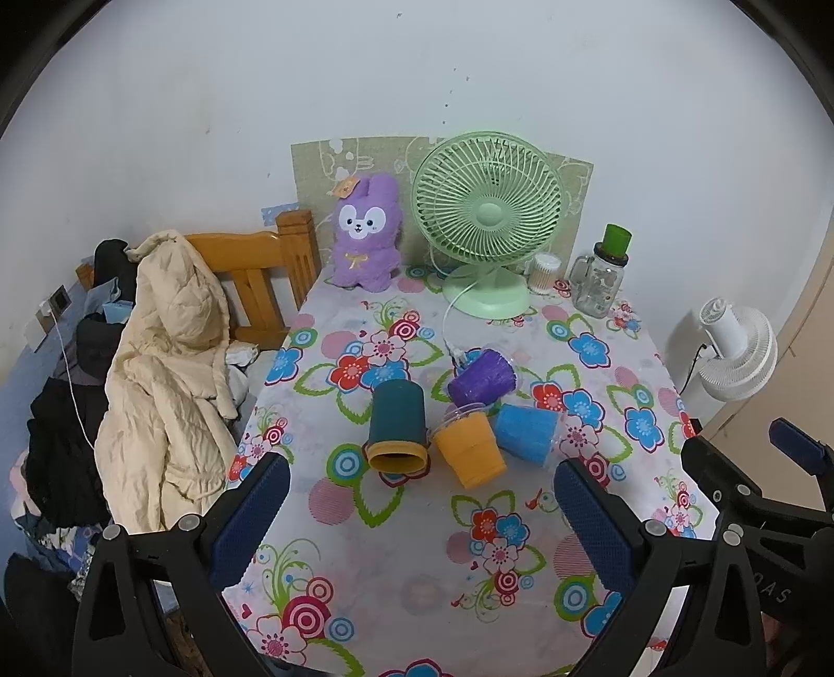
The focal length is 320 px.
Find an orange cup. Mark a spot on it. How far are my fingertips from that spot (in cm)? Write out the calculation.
Where the fingertips would meet: pixel (419, 445), depth ≈ 13.1 cm
Orange cup: pixel (464, 438), depth ≈ 33.7 cm
Forward = object depth − fingertip depth = 33.7 − 13.1 = 20.6 cm
Right of the fingertips ≈ 4.9 cm
Down from the fingertips ≈ 4.7 cm
Straight-line distance = √(forward² + right² + down²) = √(20.6² + 4.9² + 4.7²) = 21.7 cm
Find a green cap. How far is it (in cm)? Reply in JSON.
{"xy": [615, 243], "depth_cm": 47.7}
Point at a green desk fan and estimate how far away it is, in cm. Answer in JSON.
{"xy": [485, 193], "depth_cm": 37.1}
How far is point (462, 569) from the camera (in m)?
0.29
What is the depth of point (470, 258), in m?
0.47
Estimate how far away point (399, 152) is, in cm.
51.0
